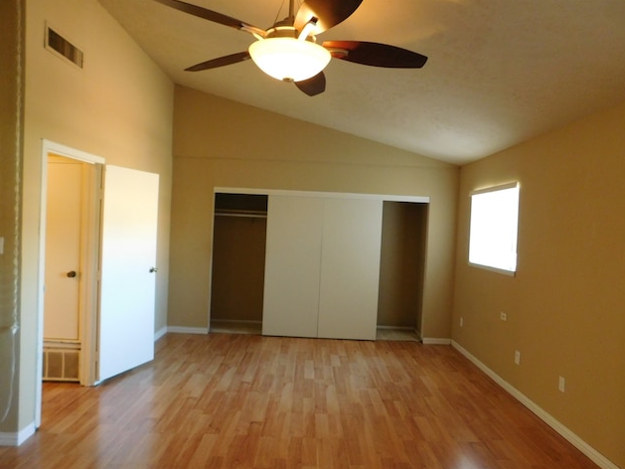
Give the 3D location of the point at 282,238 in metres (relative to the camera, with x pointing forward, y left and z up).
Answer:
(5.27, 0.40, -0.06)

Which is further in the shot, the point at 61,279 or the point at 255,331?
the point at 255,331

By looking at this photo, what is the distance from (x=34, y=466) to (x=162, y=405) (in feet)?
3.15

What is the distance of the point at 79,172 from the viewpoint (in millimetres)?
3503

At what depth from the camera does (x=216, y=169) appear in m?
5.31

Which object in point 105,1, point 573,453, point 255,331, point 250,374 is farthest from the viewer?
point 255,331

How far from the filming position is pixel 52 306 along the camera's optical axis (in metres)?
3.51

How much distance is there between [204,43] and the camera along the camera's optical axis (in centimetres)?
360

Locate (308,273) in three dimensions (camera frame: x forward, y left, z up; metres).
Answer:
(5.28, 0.05, -0.53)

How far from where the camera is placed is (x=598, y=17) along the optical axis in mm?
1809

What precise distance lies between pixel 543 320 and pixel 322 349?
8.30 ft

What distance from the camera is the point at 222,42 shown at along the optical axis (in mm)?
3485

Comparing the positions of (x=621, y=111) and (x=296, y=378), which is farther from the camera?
(x=296, y=378)

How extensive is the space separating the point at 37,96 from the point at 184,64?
78.0 inches

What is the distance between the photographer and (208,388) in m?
3.59

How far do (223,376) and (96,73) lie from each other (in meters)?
3.04

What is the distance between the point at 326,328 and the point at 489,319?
207 centimetres

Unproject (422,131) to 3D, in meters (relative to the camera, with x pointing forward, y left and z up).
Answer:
(4.25, -1.21, 1.13)

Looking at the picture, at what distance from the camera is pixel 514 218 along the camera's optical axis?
3.86 metres

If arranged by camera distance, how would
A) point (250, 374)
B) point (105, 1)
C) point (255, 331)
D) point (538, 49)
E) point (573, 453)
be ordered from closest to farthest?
point (538, 49) < point (573, 453) < point (105, 1) < point (250, 374) < point (255, 331)

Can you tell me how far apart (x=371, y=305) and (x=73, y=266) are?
3520 millimetres

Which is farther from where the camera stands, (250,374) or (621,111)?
(250,374)

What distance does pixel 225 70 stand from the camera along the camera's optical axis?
4.09m
